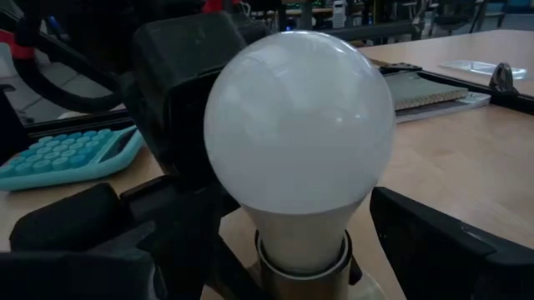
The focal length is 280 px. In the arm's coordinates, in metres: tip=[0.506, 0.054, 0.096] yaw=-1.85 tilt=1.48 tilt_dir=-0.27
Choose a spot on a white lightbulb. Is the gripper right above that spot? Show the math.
White lightbulb: at (301, 132)
Where the gripper would land: (295, 198)
Error right in the image ≈ 0.002 m
Error up in the image ≈ -0.025 m (measured parallel to the ground, though from here the point appears above the landing spot)
Image right, in the arm's axes = (cos(yaw), sin(yaw)) = (cos(-1.85), sin(-1.85)) = (-0.276, -0.961)
Image up, in the arm's axes = (-sin(yaw), cos(yaw)) = (0.961, -0.276)
Move = error right × image right + error up × image up = 0.002 × (-0.276, -0.961) + (-0.025) × (0.961, -0.276) = (-0.025, 0.005) m
New position = tip + move = (0.506, 0.054) + (-0.025, 0.005) = (0.481, 0.059) m
Distance to move = √((-0.025)² + 0.005²) = 0.025 m
Lined up (within 0.02 m)? 0.025 ≥ 0.02, so no
